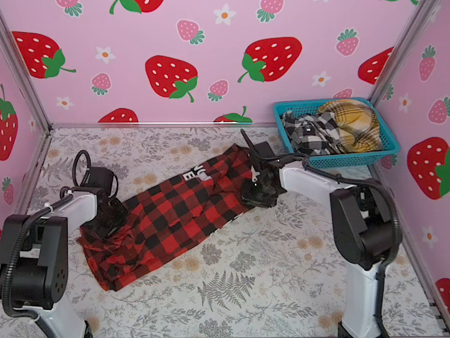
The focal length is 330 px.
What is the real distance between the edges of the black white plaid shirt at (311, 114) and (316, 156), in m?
0.18
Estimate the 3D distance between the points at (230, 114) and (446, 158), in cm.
66.3
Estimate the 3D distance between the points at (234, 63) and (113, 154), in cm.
51.4
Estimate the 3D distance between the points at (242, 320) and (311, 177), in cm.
40.5
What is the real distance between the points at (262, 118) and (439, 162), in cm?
56.3
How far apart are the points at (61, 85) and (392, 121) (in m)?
1.12
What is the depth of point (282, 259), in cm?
90.9
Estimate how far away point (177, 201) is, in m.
0.99
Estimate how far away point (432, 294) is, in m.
0.90
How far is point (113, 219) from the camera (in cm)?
83.4
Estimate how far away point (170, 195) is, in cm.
101.5
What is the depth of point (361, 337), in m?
0.64
